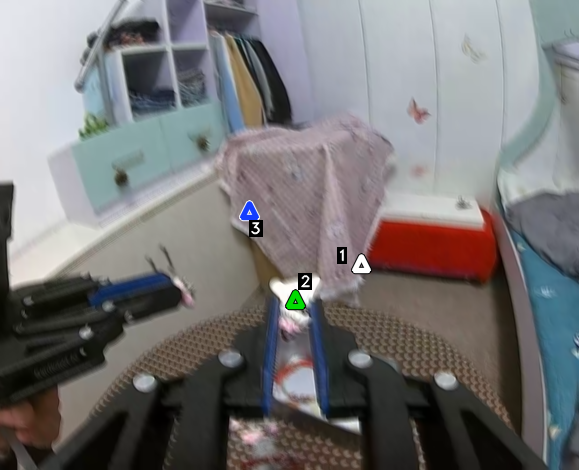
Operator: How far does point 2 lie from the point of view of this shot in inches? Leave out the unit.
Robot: 5.2
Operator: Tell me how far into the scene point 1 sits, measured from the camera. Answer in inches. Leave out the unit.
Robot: 52.1
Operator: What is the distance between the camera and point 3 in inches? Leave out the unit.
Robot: 47.3
